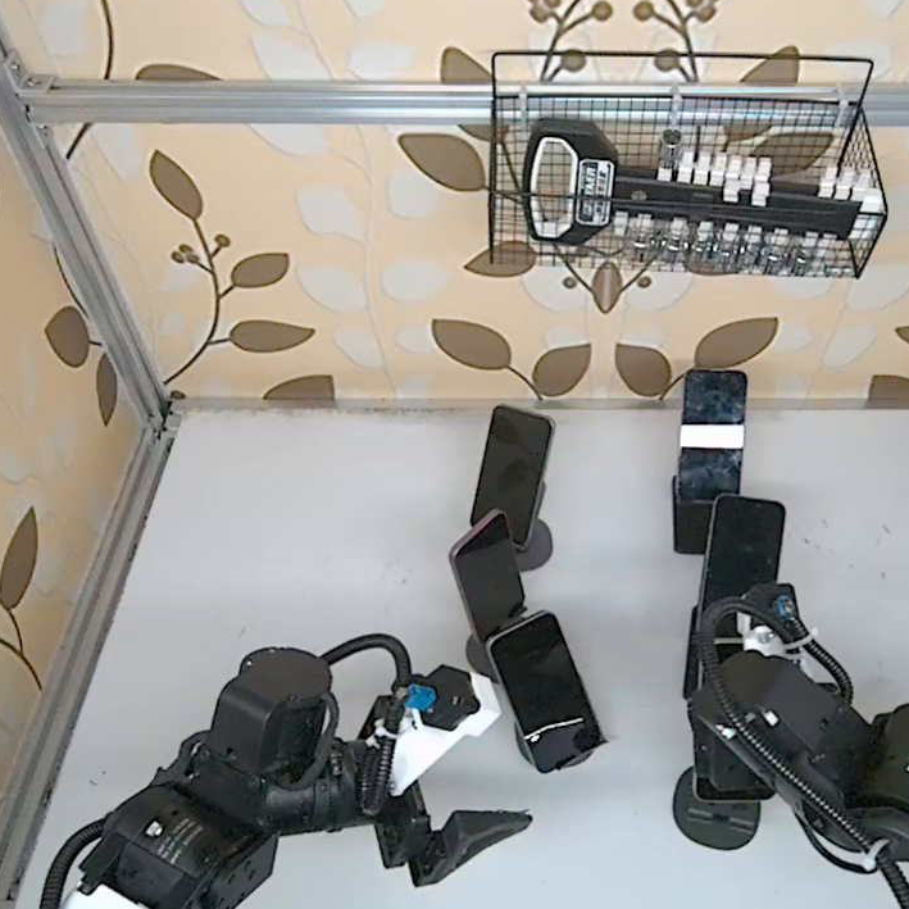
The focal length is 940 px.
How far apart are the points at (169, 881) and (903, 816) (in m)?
0.40
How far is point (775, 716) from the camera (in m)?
0.54
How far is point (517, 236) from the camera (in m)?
0.92
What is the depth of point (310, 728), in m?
0.57
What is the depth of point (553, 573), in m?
1.08
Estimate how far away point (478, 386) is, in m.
1.25
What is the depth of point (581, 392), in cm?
125.7
